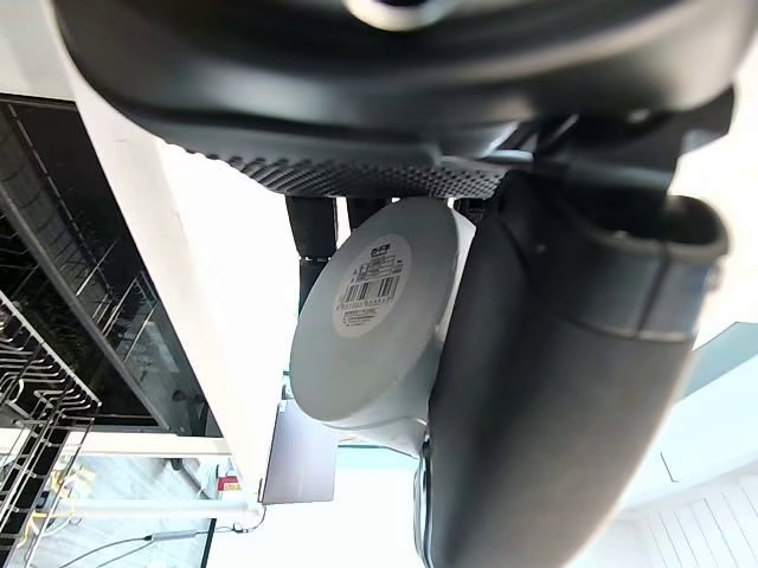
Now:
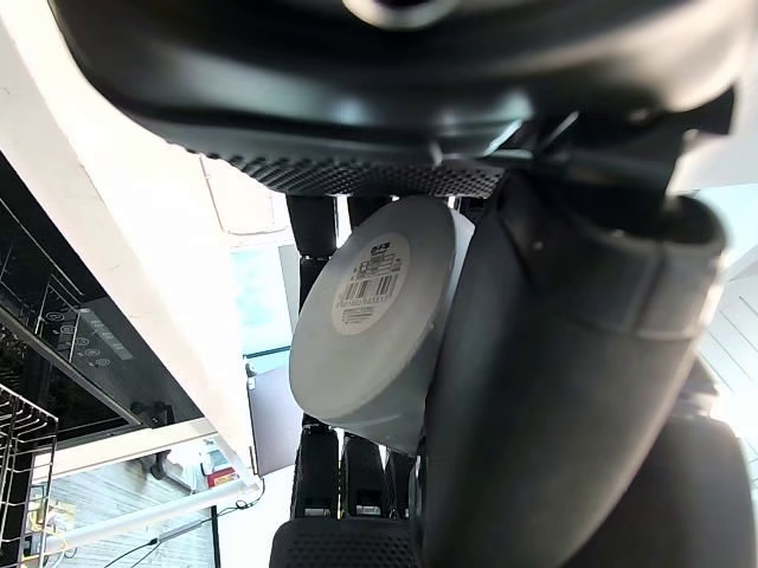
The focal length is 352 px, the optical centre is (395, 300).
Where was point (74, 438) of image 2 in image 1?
[108, 425]
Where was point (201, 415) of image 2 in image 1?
[221, 436]
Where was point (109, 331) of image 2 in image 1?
[165, 345]
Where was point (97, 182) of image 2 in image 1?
[188, 226]
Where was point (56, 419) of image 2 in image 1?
[99, 403]
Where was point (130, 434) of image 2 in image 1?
[157, 435]
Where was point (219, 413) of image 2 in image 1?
[239, 441]
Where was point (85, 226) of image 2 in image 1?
[167, 261]
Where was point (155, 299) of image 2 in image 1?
[210, 331]
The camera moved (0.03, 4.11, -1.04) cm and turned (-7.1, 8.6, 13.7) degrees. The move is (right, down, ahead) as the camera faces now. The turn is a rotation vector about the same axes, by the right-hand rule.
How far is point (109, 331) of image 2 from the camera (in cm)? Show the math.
In image 1: (165, 345)
Lens distortion: small
Corrected for the turn = (165, 345) rotated by (7.1, -8.6, -13.7) degrees = (101, 369)
Shift in y = 369 - 331 = 38 px
Pixels from centre = 369 - 300 = 69 px
Depth = (focal length * move down - pixels from centre * move ahead) / shift = (352 * 4.11 - 69 * (-1.04)) / 38 = (1446.72 - (-71.76)) / 38 = 1518.48 / 38 = 40.0 cm
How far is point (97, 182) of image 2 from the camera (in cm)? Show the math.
In image 1: (188, 226)
Lens distortion: small
Corrected for the turn = (188, 226) rotated by (7.1, -8.6, -13.7) degrees = (83, 234)
Shift in y = 234 - 182 = 52 px
Pixels from centre = 234 - 300 = -66 px
Depth = (focal length * move down - pixels from centre * move ahead) / shift = (352 * 4.11 - (-66) * (-1.04)) / 52 = (1446.72 - 68.64) / 52 = 1378.08 / 52 = 26.5 cm
